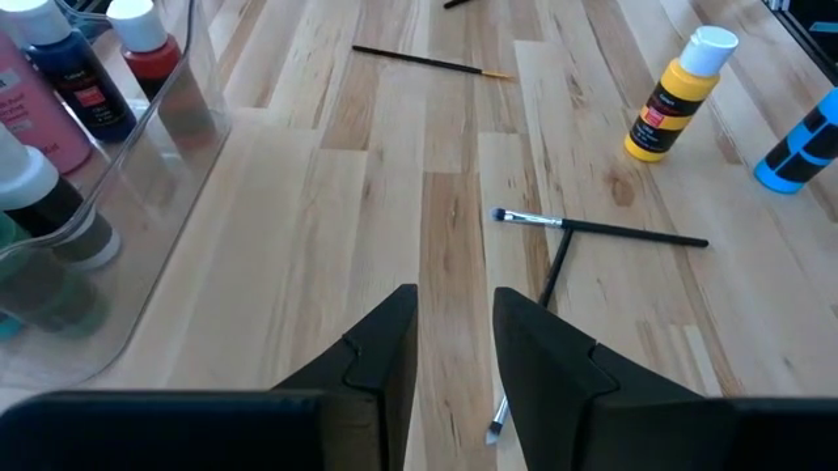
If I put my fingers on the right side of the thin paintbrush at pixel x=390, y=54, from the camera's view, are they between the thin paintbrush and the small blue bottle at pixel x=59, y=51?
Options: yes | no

no

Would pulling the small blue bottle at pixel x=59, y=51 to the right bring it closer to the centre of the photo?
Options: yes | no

yes

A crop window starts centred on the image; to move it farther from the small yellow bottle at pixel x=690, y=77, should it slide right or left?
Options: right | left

left

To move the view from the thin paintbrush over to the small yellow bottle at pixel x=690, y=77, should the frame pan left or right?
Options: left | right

right

